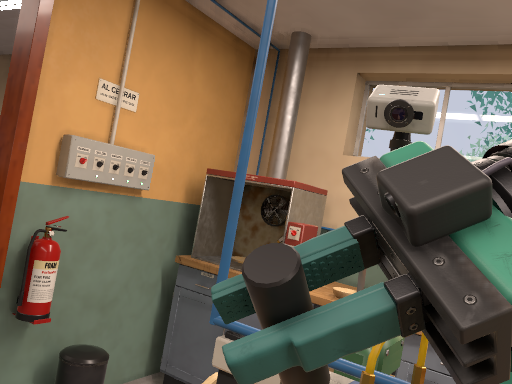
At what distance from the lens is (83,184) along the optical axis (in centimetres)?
255.4

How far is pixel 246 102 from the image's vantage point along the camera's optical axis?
372.6 centimetres

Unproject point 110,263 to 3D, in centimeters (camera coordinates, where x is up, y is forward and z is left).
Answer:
(-42.3, 279.1, 86.1)

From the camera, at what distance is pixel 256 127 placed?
3.652m

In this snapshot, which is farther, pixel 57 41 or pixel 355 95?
pixel 355 95

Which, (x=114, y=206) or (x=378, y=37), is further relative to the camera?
(x=378, y=37)

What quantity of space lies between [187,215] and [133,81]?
1.020 meters

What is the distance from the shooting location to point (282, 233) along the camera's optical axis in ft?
10.779

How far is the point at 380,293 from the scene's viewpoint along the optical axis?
197 mm

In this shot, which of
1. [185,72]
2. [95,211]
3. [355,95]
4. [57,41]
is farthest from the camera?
[355,95]

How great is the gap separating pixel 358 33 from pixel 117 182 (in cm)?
177.5

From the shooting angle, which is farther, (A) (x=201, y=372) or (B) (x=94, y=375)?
(A) (x=201, y=372)

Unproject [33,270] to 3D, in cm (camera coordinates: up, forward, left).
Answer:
(-37.1, 222.7, 105.0)

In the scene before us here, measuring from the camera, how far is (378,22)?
9.226 ft

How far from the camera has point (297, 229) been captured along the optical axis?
271.9 cm

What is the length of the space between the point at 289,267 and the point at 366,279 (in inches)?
118.86

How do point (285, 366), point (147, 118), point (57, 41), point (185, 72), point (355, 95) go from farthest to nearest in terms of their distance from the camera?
point (355, 95), point (185, 72), point (147, 118), point (57, 41), point (285, 366)

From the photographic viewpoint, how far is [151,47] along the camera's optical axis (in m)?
2.821

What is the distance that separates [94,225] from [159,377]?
1243mm

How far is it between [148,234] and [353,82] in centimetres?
173.0

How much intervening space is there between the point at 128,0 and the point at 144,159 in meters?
0.892

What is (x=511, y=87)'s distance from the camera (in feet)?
9.581

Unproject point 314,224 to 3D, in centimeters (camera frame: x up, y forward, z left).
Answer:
(-21.2, 307.9, -38.2)
